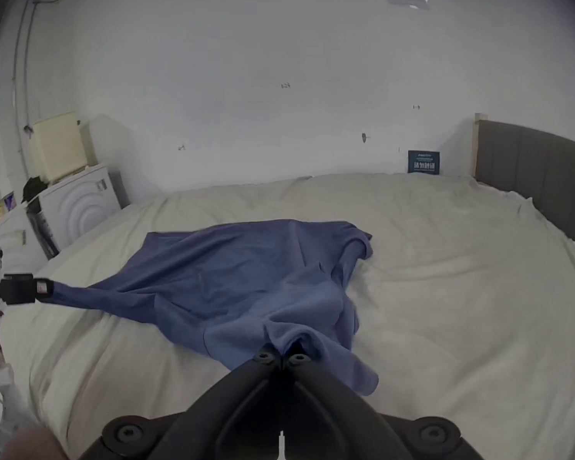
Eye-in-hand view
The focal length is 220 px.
Input: Distance from camera to the point at (235,137) minus distance to the point at (362,204): what is it (m)?
Output: approximately 0.431 meters
Input: Which is at less depth: the point at (446,294) or the point at (372,356)?
Output: the point at (372,356)
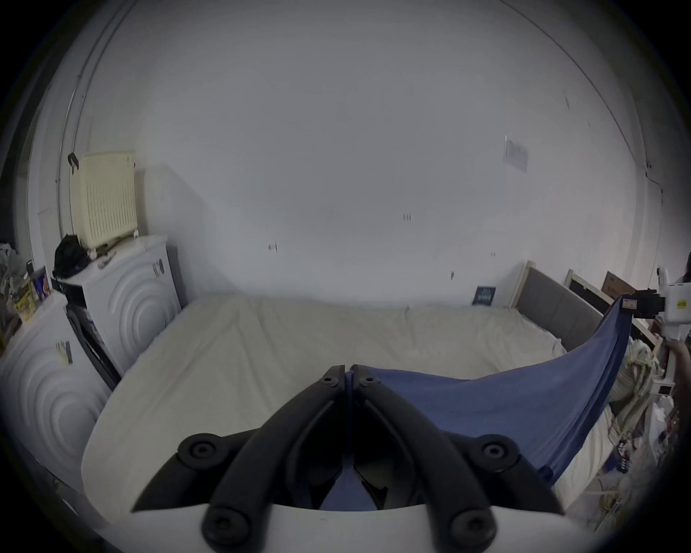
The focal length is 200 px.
Input: Distance from camera to the point at (437,265) minus distance to the point at (463,365): what is it (m)?
Output: approximately 0.386 meters
Input: Which is at less depth: the point at (513,294) or the point at (355,217)?
Output: the point at (355,217)
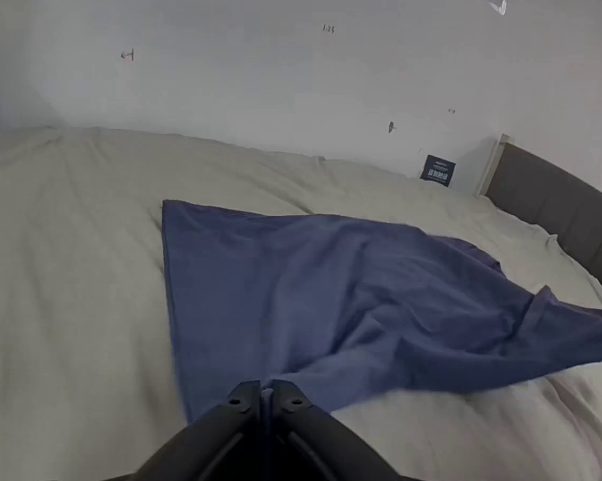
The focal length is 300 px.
Input: Distance from camera to the point at (474,157) minus distance to the point at (223,30): what is it (m)?
Output: approximately 0.479 meters
Input: Which is at less depth: the point at (423,225) or the point at (393,347)?
Output: the point at (393,347)
